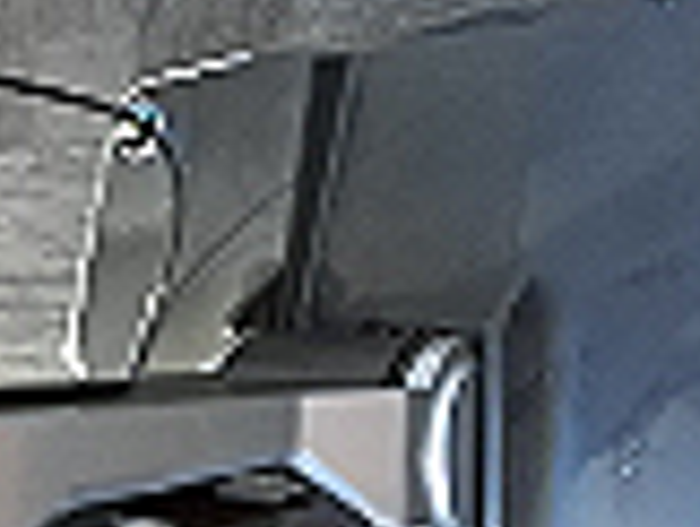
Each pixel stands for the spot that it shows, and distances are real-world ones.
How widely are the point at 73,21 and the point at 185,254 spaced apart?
718mm

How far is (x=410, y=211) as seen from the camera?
22.47 inches

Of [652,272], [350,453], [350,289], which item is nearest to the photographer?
[350,453]

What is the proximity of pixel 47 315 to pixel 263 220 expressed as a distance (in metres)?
0.691

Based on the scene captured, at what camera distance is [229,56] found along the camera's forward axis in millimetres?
1021

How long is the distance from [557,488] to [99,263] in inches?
17.96

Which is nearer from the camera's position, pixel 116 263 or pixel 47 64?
pixel 116 263

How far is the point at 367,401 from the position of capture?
36.8 centimetres

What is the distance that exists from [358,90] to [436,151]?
10.3 centimetres

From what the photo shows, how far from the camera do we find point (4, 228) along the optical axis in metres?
1.248

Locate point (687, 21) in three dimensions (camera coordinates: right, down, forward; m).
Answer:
(0.213, -0.153, 0.454)

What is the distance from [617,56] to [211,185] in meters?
0.343

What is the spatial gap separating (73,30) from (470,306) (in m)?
0.924

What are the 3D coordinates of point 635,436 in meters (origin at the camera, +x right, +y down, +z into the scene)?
(0.164, 0.099, 0.419)

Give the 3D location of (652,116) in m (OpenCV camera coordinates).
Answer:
(0.190, -0.092, 0.455)

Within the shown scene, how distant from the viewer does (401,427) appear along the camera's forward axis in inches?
15.08

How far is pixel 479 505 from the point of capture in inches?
17.08

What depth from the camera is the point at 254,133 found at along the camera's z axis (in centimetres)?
63.4

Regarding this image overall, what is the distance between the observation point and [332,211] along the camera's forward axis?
2.002 ft

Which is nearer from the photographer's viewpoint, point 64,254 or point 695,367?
point 695,367

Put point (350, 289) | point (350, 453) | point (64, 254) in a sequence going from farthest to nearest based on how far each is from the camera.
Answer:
1. point (64, 254)
2. point (350, 289)
3. point (350, 453)

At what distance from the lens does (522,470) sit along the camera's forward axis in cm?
44.6
